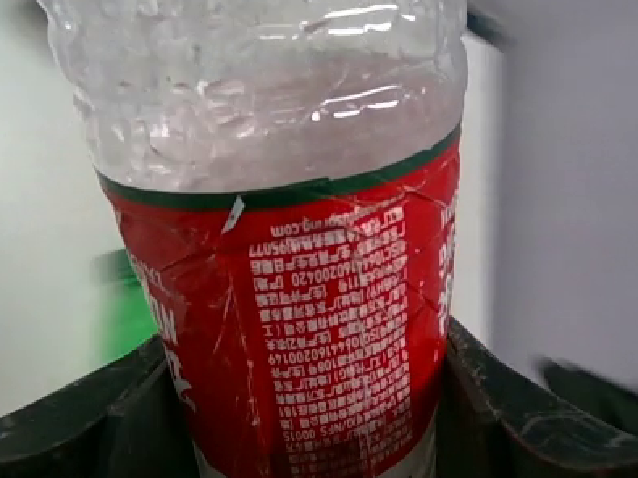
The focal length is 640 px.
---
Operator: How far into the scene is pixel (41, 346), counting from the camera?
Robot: 38.4cm
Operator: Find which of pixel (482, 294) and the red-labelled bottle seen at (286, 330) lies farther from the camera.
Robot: pixel (482, 294)
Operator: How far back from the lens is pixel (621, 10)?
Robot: 75.3cm
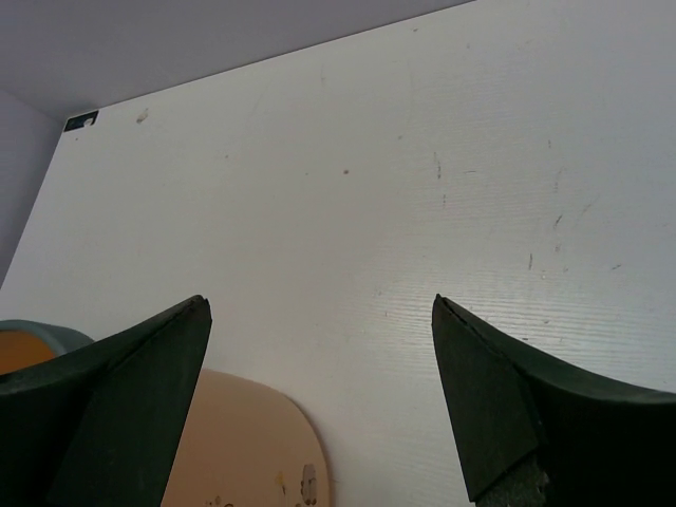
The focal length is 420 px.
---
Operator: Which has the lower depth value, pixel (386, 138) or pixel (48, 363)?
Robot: pixel (48, 363)
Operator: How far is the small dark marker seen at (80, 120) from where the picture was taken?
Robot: 85.5cm
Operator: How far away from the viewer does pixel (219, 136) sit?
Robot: 62.2cm
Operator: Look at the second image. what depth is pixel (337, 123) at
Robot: 52.2cm
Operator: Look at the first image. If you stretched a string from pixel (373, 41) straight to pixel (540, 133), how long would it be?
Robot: 78.7cm
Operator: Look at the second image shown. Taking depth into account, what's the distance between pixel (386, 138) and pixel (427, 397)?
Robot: 28.7cm
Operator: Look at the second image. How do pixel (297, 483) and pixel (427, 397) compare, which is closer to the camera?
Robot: pixel (297, 483)
